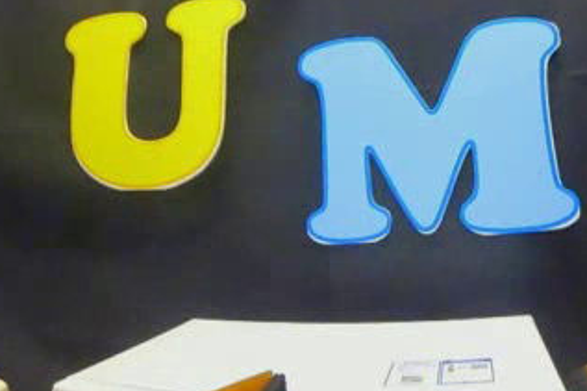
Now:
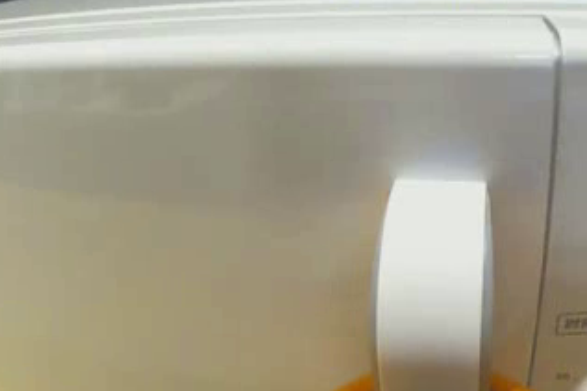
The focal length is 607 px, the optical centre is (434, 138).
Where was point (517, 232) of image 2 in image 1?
out of view
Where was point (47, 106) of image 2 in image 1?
out of view
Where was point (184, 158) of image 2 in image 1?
out of view
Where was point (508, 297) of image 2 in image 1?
out of view
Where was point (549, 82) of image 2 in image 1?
out of view
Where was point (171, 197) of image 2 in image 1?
out of view
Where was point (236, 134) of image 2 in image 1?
out of view
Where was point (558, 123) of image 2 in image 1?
out of view
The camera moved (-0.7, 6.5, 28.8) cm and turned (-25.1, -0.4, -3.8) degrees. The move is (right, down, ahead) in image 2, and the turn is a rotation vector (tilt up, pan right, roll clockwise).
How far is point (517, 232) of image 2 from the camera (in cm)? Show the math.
Same point in image 1: out of view, so can't triangulate
Depth by eye ≈ 11.8 cm
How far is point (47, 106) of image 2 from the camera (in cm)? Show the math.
Same point in image 1: out of view, so can't triangulate
Depth by eye ≈ 11.5 cm
